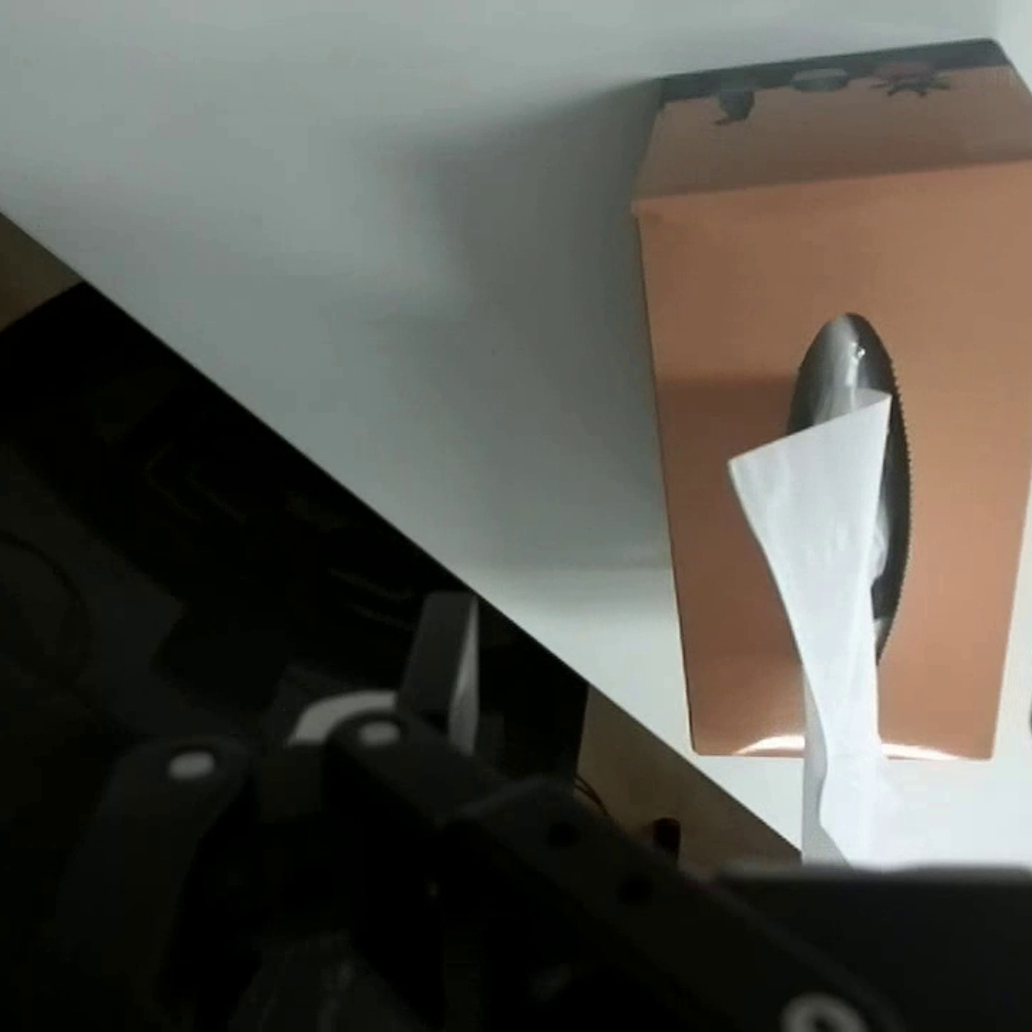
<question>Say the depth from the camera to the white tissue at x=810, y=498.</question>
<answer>10.8 inches</answer>
